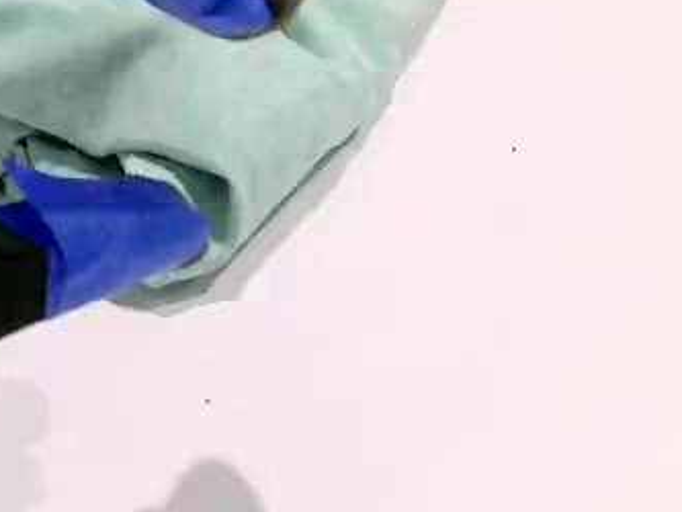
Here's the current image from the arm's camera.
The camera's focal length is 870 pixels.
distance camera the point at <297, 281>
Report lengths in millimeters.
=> 191 mm
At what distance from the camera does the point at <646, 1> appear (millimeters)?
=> 291 mm
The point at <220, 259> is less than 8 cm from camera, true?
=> no
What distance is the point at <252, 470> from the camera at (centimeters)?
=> 15.2 cm
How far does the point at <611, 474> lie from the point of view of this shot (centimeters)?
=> 14.8 cm
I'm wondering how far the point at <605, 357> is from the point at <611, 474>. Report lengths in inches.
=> 1.1 in
